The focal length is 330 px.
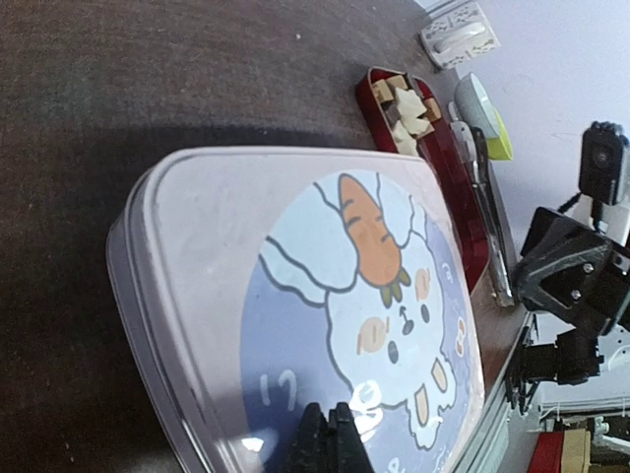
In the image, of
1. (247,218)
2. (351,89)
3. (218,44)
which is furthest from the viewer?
(351,89)

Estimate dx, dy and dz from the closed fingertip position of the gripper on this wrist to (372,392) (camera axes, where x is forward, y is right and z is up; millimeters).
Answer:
(21, 17, -1)

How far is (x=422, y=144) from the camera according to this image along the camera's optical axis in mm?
356

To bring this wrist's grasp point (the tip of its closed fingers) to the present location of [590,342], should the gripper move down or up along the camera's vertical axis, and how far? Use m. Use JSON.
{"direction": "down", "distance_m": 0.095}

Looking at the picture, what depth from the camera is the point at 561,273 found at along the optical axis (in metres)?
0.191

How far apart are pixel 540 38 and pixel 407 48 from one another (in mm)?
410

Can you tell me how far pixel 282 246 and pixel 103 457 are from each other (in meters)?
0.109

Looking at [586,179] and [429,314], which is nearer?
[429,314]

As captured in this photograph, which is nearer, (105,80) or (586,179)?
(105,80)

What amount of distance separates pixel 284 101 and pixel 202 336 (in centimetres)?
17.4

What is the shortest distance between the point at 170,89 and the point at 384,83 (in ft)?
0.609

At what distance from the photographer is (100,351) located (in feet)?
0.337

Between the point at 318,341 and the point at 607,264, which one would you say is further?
the point at 607,264

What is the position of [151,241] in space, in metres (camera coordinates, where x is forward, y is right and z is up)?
(0.073, -0.042, 0.001)

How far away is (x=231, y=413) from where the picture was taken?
78mm

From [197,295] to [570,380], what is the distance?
0.562 meters

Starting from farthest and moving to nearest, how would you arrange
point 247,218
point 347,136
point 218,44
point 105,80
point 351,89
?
point 351,89
point 347,136
point 218,44
point 105,80
point 247,218

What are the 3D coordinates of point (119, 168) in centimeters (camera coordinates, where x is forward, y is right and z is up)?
(12.2, -8.8, 3.4)

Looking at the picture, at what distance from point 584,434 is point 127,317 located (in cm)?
86.4

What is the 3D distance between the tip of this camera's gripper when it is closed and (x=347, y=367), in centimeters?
2.1

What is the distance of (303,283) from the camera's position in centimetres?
10.5

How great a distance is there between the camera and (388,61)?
1.137ft

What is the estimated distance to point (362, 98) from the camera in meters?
0.264

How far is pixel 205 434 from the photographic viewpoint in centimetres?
7.3

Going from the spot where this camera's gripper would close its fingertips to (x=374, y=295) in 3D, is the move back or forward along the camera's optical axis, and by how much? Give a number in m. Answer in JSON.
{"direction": "forward", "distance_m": 0.033}

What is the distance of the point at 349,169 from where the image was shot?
135 millimetres

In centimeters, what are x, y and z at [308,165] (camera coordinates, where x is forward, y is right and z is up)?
(11.8, -0.5, 3.0)
